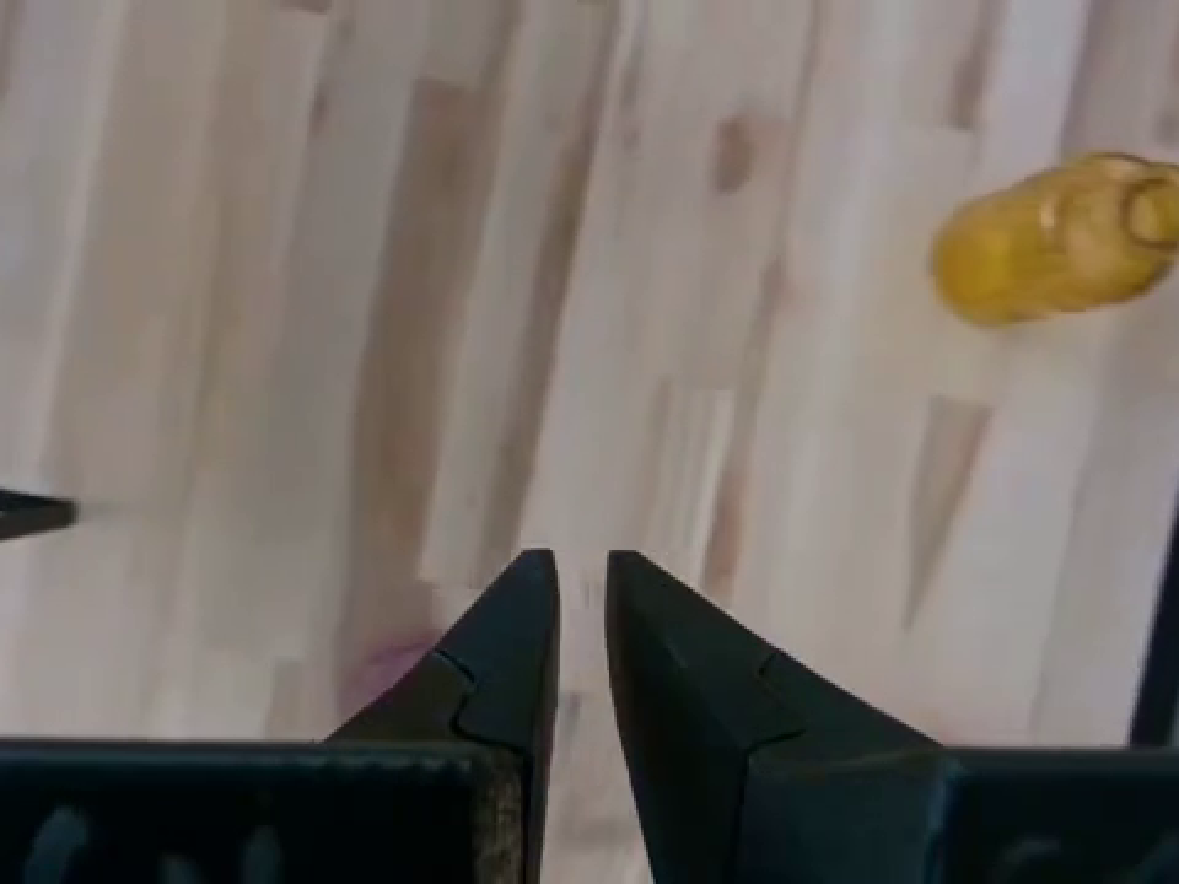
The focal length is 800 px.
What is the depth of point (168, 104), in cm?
36.0
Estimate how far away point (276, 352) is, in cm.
36.6
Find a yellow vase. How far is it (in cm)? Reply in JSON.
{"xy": [1064, 244], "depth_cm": 30.1}
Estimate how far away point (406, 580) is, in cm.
37.3
